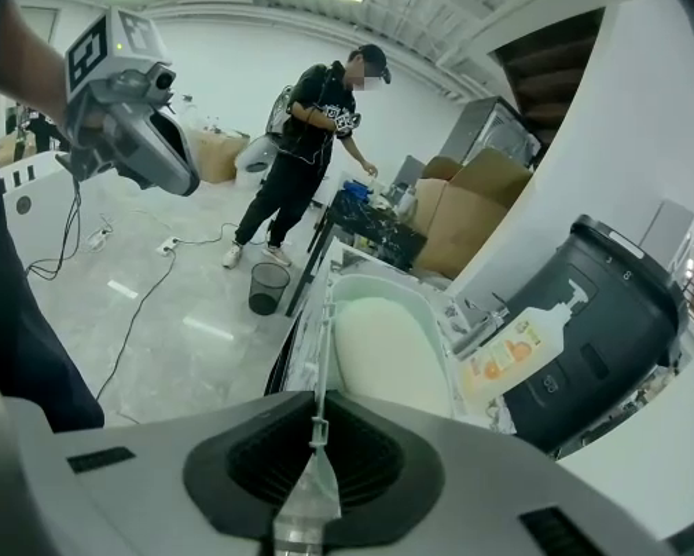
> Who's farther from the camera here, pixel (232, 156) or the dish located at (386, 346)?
pixel (232, 156)
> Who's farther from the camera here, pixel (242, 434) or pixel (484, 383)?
pixel (484, 383)
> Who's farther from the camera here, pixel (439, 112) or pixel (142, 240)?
pixel (439, 112)
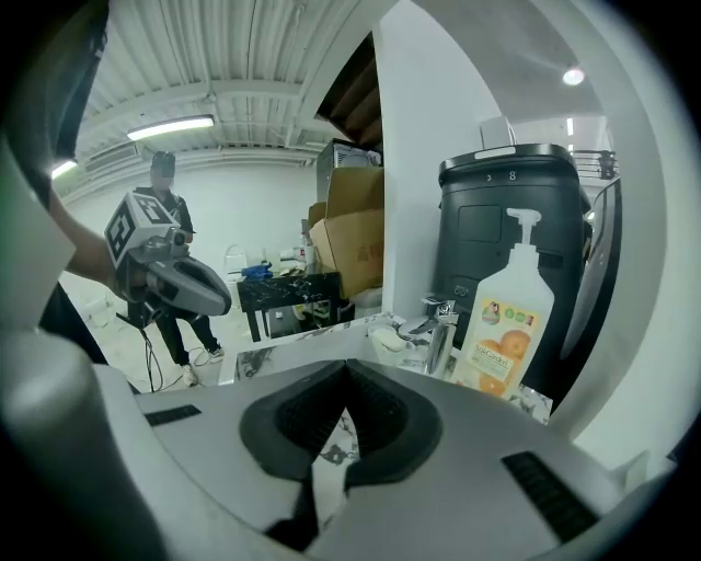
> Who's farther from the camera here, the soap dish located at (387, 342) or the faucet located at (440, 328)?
soap dish
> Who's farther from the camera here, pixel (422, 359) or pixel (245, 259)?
pixel (245, 259)
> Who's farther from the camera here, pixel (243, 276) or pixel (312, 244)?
pixel (312, 244)
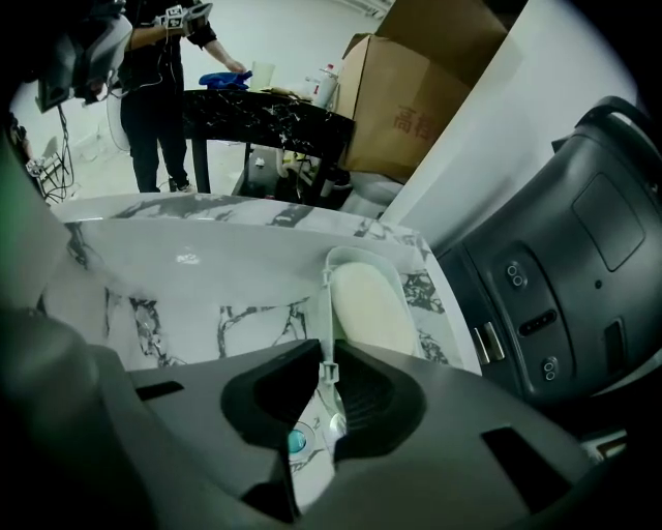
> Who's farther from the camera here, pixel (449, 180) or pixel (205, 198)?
pixel (449, 180)
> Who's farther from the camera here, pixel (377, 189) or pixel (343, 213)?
pixel (377, 189)
